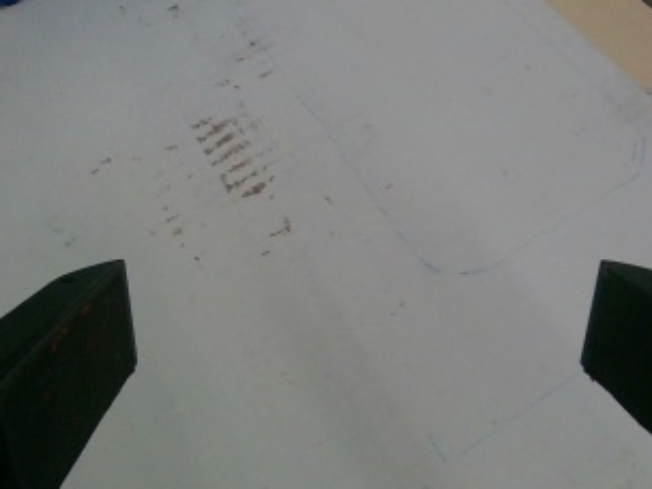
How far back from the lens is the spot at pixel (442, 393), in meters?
0.249

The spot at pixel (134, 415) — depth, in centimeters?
24.6

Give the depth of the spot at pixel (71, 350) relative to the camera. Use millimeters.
69

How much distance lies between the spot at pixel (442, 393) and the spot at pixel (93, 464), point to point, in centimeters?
18.7

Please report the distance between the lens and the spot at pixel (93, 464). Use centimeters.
23.6

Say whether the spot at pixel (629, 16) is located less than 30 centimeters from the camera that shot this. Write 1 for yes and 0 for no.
0

